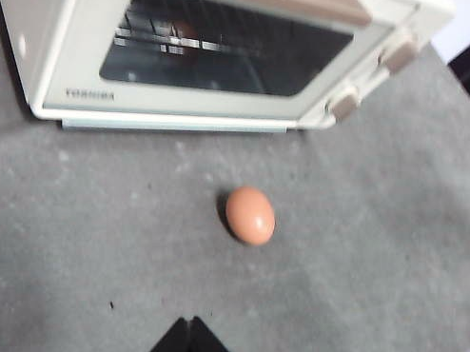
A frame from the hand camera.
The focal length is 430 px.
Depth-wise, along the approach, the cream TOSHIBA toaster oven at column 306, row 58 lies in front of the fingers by 32.6cm.
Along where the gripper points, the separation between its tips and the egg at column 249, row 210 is 28.9cm.
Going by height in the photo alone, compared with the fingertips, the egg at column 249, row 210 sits higher.
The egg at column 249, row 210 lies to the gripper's right.
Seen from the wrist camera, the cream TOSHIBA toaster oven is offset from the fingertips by 10.7cm to the right.
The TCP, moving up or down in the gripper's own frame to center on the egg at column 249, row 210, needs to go 6.2cm down.
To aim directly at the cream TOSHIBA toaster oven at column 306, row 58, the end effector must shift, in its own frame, up.
